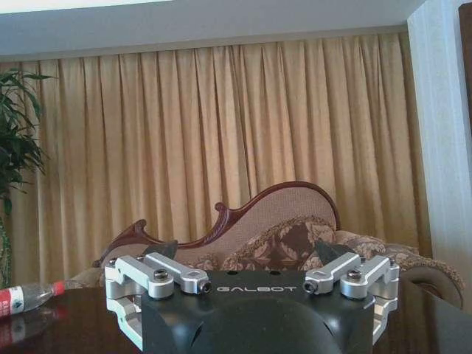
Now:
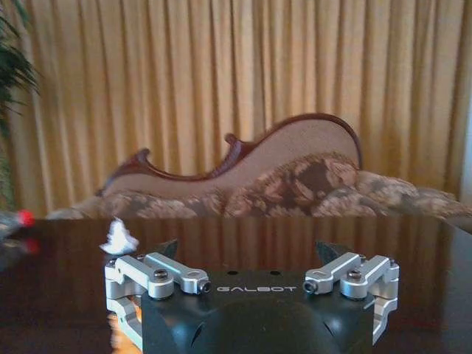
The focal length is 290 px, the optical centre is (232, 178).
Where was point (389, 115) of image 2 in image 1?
[360, 178]
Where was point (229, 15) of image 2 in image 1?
[214, 102]
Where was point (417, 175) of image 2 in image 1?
[393, 231]
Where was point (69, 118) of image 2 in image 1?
[69, 193]
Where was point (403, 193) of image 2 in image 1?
[373, 250]
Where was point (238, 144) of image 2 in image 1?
[227, 212]
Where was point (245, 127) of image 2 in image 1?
[233, 196]
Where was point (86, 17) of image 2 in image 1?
[90, 106]
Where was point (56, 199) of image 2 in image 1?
[50, 274]
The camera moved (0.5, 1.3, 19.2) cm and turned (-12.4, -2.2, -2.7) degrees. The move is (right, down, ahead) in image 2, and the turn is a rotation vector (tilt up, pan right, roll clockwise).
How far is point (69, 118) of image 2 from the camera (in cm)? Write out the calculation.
Match in image 1: (69, 193)
Lens distortion: small
Corrected for the turn = (69, 193) rotated by (12.4, 2.2, 2.7) degrees = (82, 123)
Parallax in x = 82 − 69 = 13 px
Pixels from centre = 82 − 232 = -150 px
Depth = (focal length × move right − pixels from centre × move ahead) ÷ parallax = (290 × 0.5 − (-150) × 19.2) ÷ 13 = (145 − (-2880)) ÷ 13 = 3025 ÷ 13 = 232.7 cm
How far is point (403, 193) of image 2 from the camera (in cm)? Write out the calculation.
Match in image 1: (373, 250)
Lens distortion: small
Corrected for the turn = (373, 250) rotated by (12.4, 2.2, 2.7) degrees = (380, 193)
Parallax in x = 380 − 403 = -23 px
Pixels from centre = 380 − 232 = 148 px
Depth = (focal length × move right − pixels from centre × move ahead) ÷ parallax = (290 × 0.5 − 148 × 19.2) ÷ (-23) = (145 − 2841.6) ÷ (-23) = -2696.6 ÷ (-23) = 117.2 cm
